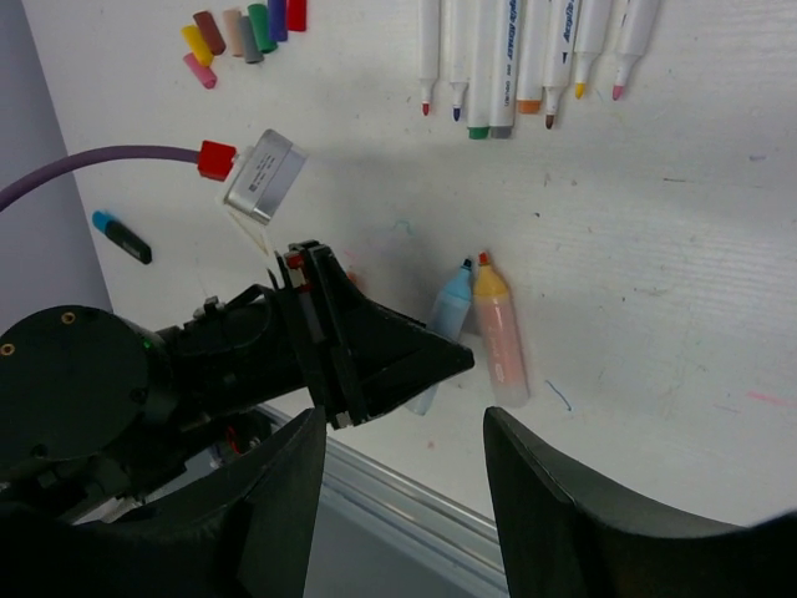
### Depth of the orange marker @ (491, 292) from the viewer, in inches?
12.0

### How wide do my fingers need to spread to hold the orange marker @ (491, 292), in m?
0.023

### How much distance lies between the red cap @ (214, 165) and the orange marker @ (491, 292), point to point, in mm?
173

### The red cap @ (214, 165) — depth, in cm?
24.9

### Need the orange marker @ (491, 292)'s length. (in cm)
10.3

